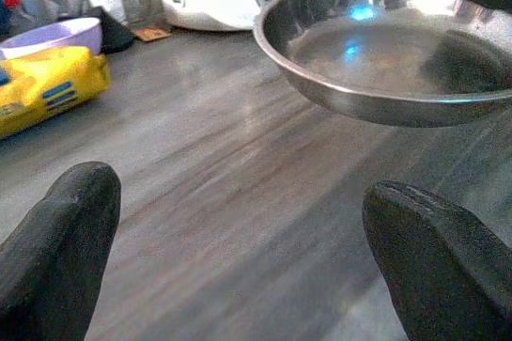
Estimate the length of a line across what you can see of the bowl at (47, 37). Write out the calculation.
True size ≈ 13.0 cm
Edges: (6, 40), (102, 35)
Size in pixels = sqrt((102 - 6)^2 + (40 - 35)^2) = 96 px
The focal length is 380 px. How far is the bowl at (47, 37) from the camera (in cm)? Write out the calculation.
Distance = focal length * true size / size in pixels = 380 * 13.0 / 96 = 51.5 cm
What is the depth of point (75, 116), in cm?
38.8
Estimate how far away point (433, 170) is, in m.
0.219
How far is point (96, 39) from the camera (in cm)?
52.0
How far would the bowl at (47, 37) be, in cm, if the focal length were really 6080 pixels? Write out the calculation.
Distance = focal length * true size / size in pixels = 6080 * 13.0 / 96 = 823.3 cm
